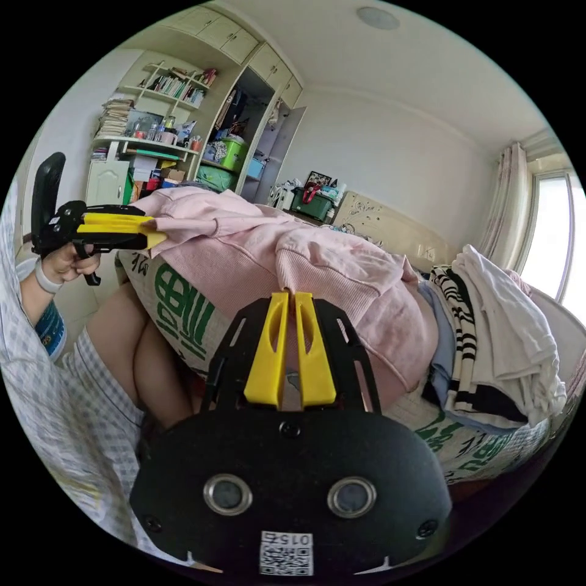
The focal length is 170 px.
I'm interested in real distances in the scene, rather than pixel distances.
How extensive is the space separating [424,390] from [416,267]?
2.297 m

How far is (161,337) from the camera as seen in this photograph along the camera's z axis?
0.922 ft

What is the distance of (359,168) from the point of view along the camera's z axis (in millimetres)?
1745

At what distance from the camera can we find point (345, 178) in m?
1.859

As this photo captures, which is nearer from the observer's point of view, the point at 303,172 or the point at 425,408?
the point at 425,408

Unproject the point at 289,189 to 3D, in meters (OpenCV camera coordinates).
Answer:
(-0.016, -1.277, 1.825)

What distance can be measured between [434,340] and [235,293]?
241mm

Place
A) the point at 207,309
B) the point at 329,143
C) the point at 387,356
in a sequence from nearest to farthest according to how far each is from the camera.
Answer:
the point at 387,356 < the point at 207,309 < the point at 329,143

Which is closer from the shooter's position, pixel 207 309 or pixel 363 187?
pixel 207 309

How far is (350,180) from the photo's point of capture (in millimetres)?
1846

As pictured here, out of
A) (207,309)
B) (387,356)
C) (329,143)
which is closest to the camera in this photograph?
(387,356)

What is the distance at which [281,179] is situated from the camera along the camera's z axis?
209.8 centimetres

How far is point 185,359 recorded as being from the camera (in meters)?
0.273

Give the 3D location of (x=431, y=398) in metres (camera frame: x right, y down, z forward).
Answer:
(0.170, 0.123, 0.146)

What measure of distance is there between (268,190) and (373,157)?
149.9 centimetres

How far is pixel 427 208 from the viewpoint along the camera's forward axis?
1.595m

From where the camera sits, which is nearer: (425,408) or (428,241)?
(425,408)

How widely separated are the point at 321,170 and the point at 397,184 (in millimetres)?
1009

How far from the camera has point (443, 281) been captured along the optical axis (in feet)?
0.905

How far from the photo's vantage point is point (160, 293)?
0.235m

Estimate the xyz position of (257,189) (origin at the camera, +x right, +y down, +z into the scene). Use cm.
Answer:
(-49.3, -160.1, 226.0)

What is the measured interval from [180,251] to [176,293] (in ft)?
0.214

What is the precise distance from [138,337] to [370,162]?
2628 millimetres
